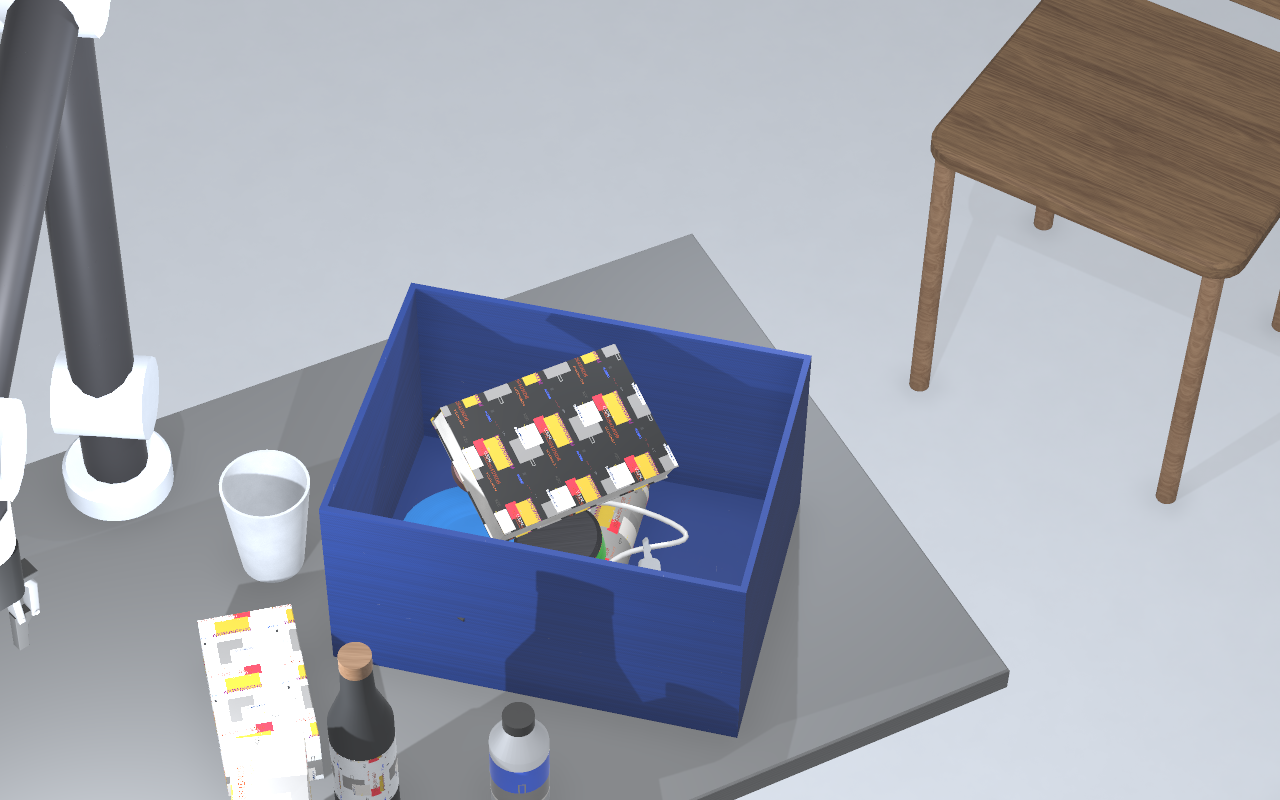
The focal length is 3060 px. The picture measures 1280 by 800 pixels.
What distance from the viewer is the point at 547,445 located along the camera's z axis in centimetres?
286.8

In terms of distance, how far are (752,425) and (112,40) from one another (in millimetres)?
2036

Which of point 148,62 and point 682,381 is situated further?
point 148,62

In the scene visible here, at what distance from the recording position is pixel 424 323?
119.25 inches

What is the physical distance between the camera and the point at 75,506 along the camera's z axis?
3081 millimetres

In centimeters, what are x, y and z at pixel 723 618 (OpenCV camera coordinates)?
(7.6, 19.8, 277.9)

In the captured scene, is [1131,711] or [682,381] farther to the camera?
[1131,711]

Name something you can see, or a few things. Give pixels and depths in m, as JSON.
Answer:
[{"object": "book", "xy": [554, 443], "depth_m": 2.871}, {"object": "cup", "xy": [267, 512], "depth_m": 3.041}]

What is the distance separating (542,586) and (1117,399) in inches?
64.92

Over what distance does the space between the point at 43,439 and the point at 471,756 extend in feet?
4.863

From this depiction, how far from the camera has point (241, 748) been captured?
8.797 feet

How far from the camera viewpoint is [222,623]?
290.6 cm

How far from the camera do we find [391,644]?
2928 mm

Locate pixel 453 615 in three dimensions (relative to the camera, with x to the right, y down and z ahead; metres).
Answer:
(-0.175, 0.202, 2.872)

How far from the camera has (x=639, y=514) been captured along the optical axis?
3035mm

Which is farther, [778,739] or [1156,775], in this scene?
[1156,775]

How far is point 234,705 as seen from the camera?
2841 millimetres

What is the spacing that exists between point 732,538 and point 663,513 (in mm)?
76
